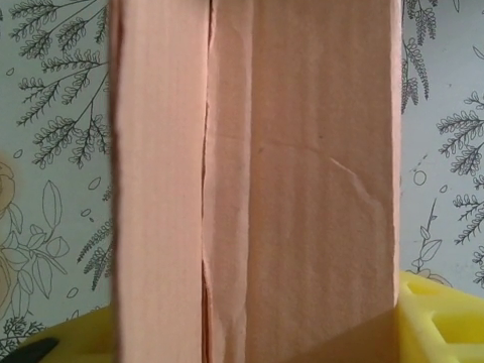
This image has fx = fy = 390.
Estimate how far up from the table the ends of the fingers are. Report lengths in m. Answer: I'd estimate 0.079 metres.
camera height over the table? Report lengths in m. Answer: It's 0.175 metres up.
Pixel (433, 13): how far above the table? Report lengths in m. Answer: It's 0.000 metres up.
